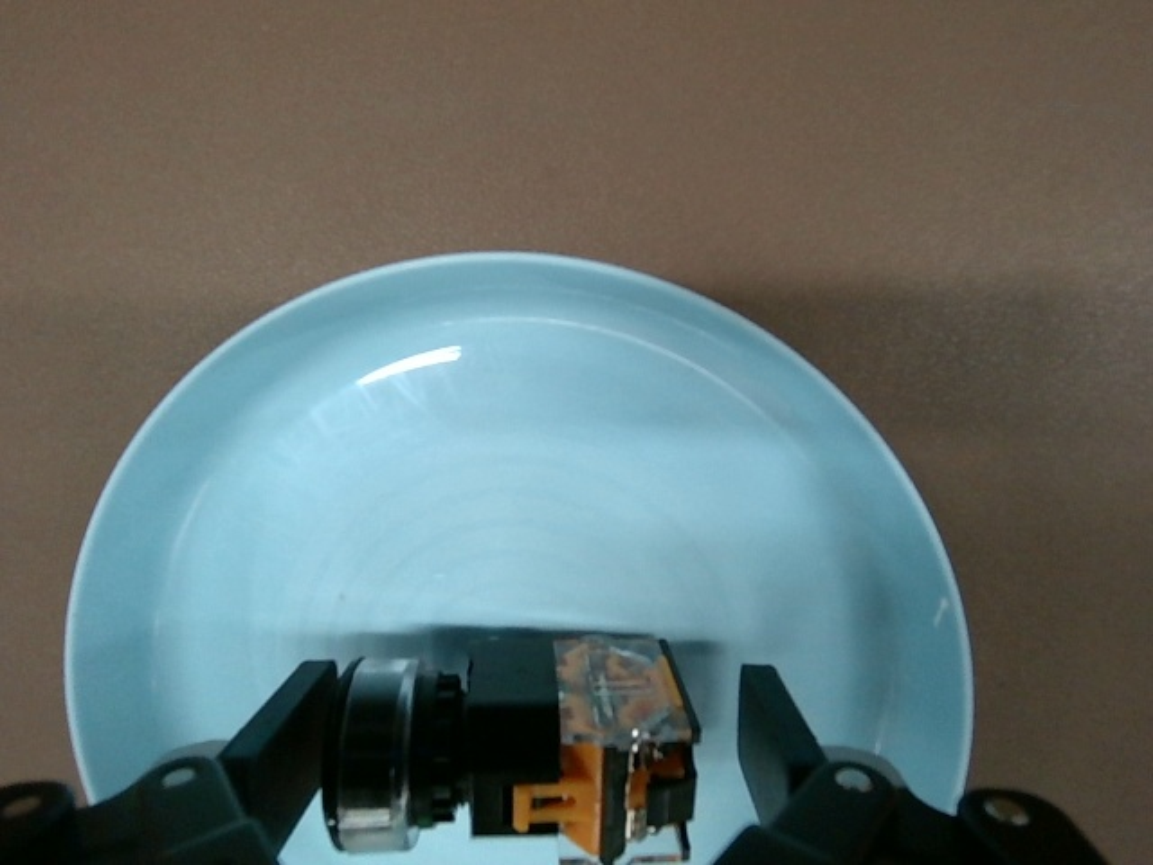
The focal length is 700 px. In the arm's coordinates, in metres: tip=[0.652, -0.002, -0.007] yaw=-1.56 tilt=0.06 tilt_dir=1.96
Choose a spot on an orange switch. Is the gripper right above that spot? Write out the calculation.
Orange switch: at (577, 730)
Spot straight below the gripper: (538, 704)
Gap right in the image: about 0.011 m
Gap up in the image: about 0.014 m, after correcting for the viewing angle (in raw pixels, the point is below the landing spot)
Image right, in the arm's axes = (cos(yaw), sin(yaw)) = (cos(-1.56), sin(-1.56)) = (0.011, -1.000)
Image up, in the arm's axes = (-sin(yaw), cos(yaw)) = (1.000, 0.011)
Move = gap right * image right + gap up * image up = 0.011 * (0.011, -1.000) + 0.014 * (1.000, 0.011) = (0.014, -0.011) m
Goal = tip + move = (0.652, -0.002) + (0.014, -0.011) = (0.666, -0.013) m
Length of the move = sqrt(0.014^2 + (-0.011)^2) = 0.018 m
Lined up (within 0.02 m)? 0.018 < 0.02, so yes
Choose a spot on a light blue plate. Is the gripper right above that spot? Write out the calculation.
Light blue plate: at (543, 271)
Spot straight below the gripper: (538, 704)
Gap right in the image: about 0.005 m
Gap up in the image: about 0.097 m
Image right, in the arm's axes = (cos(yaw), sin(yaw)) = (cos(-1.56), sin(-1.56)) = (0.011, -1.000)
Image up, in the arm's axes = (-sin(yaw), cos(yaw)) = (1.000, 0.011)
Move = gap right * image right + gap up * image up = 0.005 * (0.011, -1.000) + 0.097 * (1.000, 0.011) = (0.097, -0.004) m
Goal = tip + move = (0.652, -0.002) + (0.097, -0.004) = (0.749, -0.006) m
Length of the move = sqrt(0.097^2 + (-0.004)^2) = 0.097 m
Lined up (within 0.02 m)? 0.097 >= 0.02, so no
